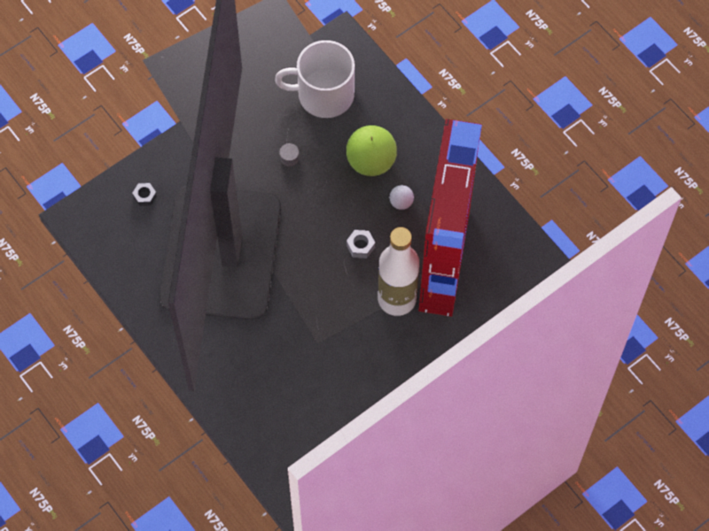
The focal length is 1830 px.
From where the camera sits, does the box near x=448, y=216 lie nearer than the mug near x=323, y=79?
yes

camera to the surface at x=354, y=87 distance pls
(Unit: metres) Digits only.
2.98

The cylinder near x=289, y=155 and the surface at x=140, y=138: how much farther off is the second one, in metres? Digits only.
0.93

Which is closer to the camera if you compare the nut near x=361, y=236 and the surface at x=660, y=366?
nut near x=361, y=236

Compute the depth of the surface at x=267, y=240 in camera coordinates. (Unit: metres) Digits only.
2.90

